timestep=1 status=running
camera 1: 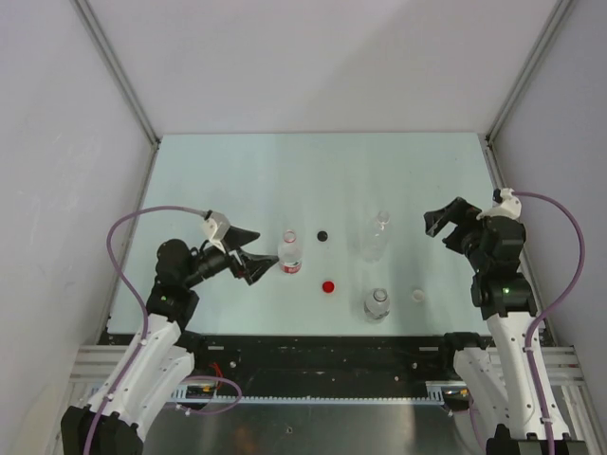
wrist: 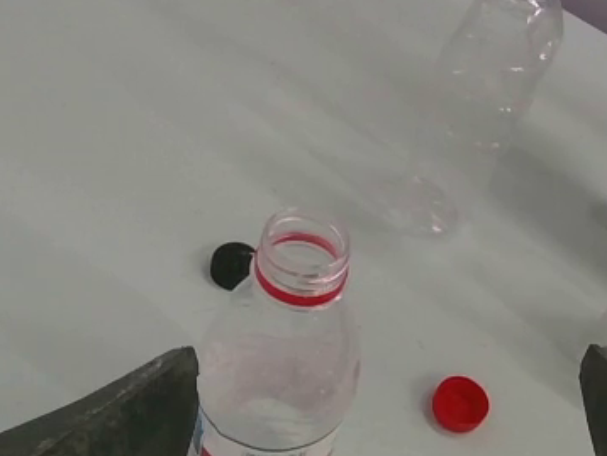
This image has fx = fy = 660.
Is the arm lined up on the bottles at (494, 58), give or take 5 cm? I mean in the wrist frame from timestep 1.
no
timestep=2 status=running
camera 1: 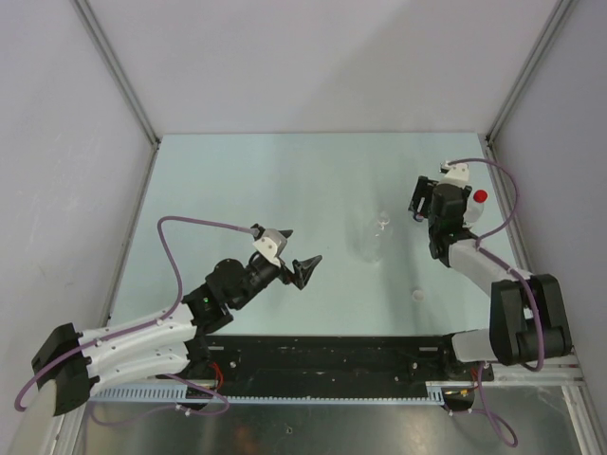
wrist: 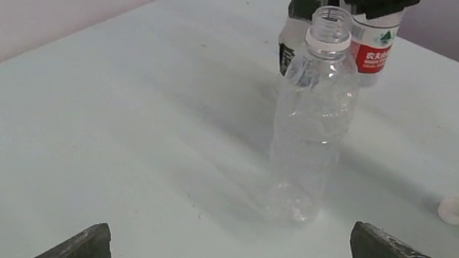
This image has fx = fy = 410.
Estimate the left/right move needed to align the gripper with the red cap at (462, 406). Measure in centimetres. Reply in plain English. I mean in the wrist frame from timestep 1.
For the red cap at (462, 406): 4.1 cm right.
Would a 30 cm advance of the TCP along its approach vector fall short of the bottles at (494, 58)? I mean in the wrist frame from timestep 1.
no
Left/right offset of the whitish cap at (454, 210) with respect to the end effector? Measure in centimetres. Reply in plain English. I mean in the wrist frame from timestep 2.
It's 22.9 cm right.
